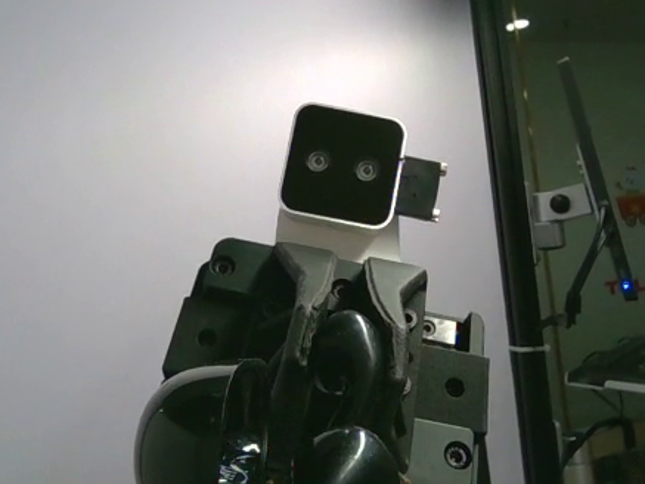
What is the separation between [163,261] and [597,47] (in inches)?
105.56

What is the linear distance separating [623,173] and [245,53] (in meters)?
2.42

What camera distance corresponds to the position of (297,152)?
229 millimetres

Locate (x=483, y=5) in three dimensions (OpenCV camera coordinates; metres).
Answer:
(0.196, -0.288, 0.763)

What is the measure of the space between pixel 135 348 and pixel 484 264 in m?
0.40

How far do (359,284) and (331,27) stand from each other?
25.44 inches

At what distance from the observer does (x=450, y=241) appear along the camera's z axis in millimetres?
742

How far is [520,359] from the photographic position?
2.390ft

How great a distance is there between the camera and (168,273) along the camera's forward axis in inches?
27.32

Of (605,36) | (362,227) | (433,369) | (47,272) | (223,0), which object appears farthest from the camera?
(605,36)

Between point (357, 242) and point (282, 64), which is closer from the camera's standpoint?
point (357, 242)

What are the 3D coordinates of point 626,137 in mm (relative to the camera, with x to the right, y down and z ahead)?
(1324, -453, 2741)

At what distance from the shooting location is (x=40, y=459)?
65.5 centimetres

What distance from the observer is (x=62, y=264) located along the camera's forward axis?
678mm

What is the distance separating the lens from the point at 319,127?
0.23 meters

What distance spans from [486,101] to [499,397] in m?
0.35

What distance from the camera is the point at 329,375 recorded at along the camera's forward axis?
125mm

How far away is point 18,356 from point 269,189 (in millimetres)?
310

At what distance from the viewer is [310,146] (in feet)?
0.75

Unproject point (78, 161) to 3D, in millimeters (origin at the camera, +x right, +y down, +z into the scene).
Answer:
(-262, -87, 692)

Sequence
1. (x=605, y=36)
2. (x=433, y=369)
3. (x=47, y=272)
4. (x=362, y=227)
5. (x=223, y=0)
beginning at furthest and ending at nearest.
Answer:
(x=605, y=36) > (x=223, y=0) > (x=47, y=272) > (x=362, y=227) > (x=433, y=369)

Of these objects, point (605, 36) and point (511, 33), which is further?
point (605, 36)

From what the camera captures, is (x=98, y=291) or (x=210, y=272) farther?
(x=98, y=291)
